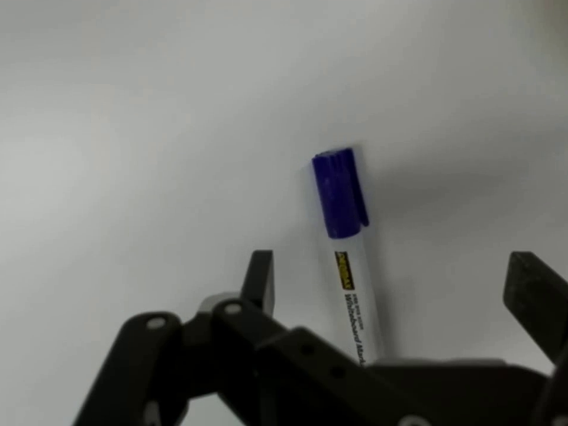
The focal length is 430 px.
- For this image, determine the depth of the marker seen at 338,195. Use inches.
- 7.4 in, roughly.
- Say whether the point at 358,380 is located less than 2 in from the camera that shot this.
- Nope
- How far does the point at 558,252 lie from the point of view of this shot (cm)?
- Depth: 20.3 cm.
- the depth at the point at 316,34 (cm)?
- 18.5 cm.
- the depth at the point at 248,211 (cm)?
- I'd say 20.9 cm.
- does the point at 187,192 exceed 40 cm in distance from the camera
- Nope
